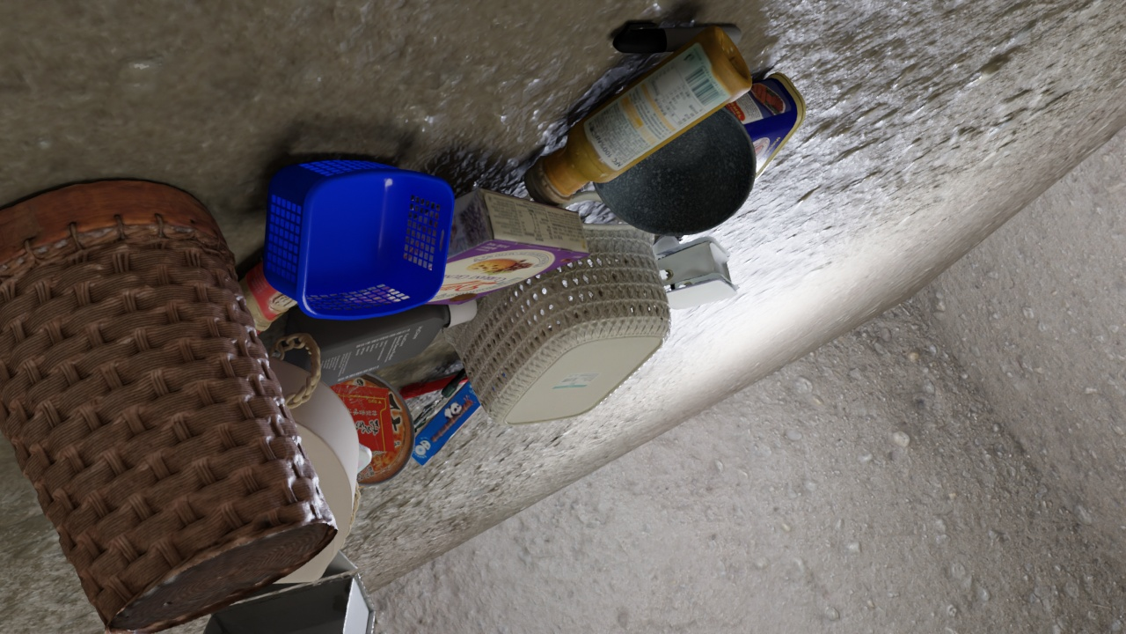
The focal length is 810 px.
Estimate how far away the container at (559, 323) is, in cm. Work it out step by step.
Opposite edges: (477, 399), (658, 266)
True size ≈ 22.6 cm
Size in pixels = √((658 − 477)² + (399 − 266)²) = 225 px
Depth = focal length × true size / size in pixels = 810 × 22.6 / 225 = 81.4 cm
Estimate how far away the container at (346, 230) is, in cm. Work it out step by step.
Opposite edges: (265, 240), (450, 240)
True size ≈ 11.9 cm
Size in pixels = 450 − 265 = 185 px
Depth = focal length × true size / size in pixels = 810 × 11.9 / 185 = 52.1 cm
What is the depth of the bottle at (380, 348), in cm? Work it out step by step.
Opposite edges: (284, 324), (474, 316)
True size ≈ 17.0 cm
Size in pixels = √((474 − 284)² + (324 − 316)²) = 190 px
Depth = focal length × true size / size in pixels = 810 × 17.0 / 190 = 72.5 cm
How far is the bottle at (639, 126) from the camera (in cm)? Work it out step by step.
Opposite edges: (537, 200), (739, 50)
True size ≈ 19.0 cm
Size in pixels = √((739 − 537)² + (200 − 50)²) = 252 px
Depth = focal length × true size / size in pixels = 810 × 19.0 / 252 = 61.1 cm
